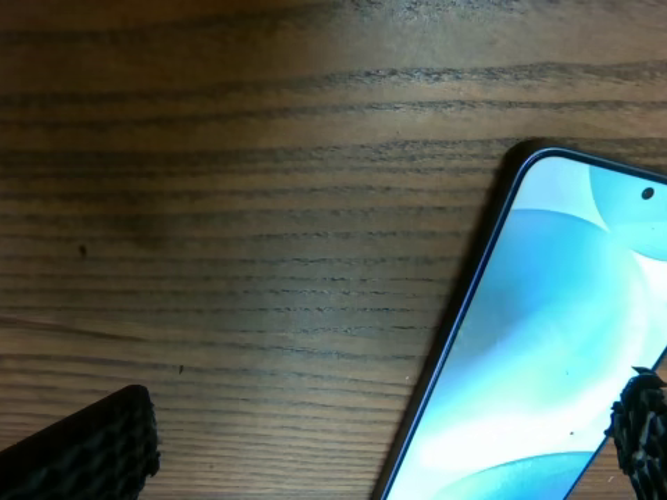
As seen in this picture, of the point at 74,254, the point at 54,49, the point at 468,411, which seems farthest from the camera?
the point at 468,411

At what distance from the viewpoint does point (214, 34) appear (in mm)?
99

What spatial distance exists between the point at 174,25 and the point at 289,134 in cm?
3.2

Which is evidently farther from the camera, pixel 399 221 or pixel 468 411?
pixel 468 411

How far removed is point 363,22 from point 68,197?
3.18 inches

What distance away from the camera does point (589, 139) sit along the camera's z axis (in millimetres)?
113

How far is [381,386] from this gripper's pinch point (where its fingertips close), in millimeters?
54

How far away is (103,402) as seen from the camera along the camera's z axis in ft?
0.28

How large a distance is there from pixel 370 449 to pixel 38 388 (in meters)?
0.11

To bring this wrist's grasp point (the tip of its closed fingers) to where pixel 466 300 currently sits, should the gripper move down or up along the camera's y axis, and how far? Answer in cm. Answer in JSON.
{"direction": "up", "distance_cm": 2.0}

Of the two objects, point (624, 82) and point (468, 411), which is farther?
point (468, 411)

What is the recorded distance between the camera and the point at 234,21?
0.321ft

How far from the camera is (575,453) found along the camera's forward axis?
0.513ft

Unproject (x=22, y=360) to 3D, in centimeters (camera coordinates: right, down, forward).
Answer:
(-8.7, 3.1, 13.4)

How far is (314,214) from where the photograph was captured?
11.9 centimetres

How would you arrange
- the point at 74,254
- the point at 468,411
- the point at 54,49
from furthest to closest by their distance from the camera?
the point at 468,411
the point at 74,254
the point at 54,49

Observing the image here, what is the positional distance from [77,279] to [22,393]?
4.5cm

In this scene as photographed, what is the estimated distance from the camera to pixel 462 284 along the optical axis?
131 millimetres

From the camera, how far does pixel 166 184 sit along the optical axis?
11.3 centimetres

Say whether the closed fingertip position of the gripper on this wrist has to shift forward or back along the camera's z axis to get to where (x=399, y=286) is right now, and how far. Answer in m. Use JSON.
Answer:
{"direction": "forward", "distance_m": 0.035}

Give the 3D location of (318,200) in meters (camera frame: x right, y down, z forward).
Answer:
(-0.003, -0.013, 0.117)

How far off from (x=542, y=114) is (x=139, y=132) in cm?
9.7

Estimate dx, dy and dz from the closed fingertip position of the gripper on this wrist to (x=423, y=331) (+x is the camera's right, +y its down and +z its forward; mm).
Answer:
(20, -9, 43)

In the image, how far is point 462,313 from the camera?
0.13m

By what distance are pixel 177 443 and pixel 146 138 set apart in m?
0.10

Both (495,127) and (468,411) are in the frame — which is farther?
(468,411)

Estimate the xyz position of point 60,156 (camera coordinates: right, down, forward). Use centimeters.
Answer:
(-6.3, -2.2, 10.9)
